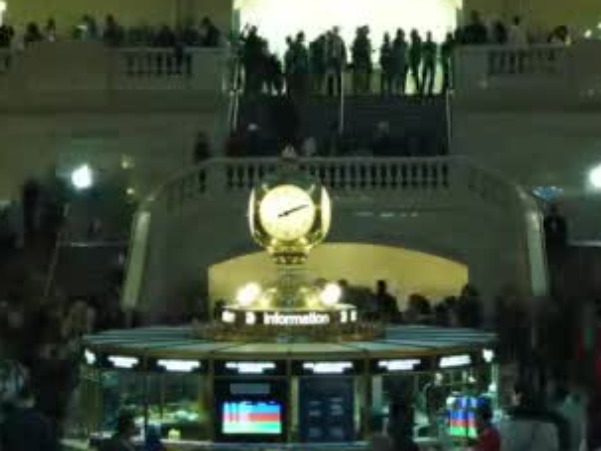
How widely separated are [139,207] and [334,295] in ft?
45.2

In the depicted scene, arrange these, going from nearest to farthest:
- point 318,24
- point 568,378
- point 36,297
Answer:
point 568,378
point 36,297
point 318,24

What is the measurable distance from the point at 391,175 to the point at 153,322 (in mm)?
5280

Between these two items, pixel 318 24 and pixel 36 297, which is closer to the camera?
pixel 36 297

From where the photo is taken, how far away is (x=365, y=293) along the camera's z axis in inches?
1226

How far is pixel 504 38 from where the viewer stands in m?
38.3

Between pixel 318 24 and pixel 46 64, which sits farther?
pixel 318 24

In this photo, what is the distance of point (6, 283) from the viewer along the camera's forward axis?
101 feet

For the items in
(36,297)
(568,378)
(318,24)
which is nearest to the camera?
(568,378)

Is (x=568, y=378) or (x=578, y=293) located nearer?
(x=568, y=378)

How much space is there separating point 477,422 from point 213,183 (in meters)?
16.5

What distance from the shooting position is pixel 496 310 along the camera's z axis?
2628 cm

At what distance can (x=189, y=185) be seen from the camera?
3237 cm

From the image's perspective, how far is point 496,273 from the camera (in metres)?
31.7

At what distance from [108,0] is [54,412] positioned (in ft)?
70.6

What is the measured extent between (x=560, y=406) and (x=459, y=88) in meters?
17.9

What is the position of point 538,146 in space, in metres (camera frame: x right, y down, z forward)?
(3.35, -1.12, 35.61)

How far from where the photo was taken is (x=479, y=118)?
35731 mm

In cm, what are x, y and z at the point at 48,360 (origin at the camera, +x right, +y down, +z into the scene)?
(-205, 110, 2049)

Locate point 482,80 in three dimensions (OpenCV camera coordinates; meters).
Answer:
(2.58, -2.05, 35.80)

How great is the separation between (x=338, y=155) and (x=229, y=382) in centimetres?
1671

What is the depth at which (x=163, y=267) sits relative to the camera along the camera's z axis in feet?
103

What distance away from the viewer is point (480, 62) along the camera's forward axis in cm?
3587
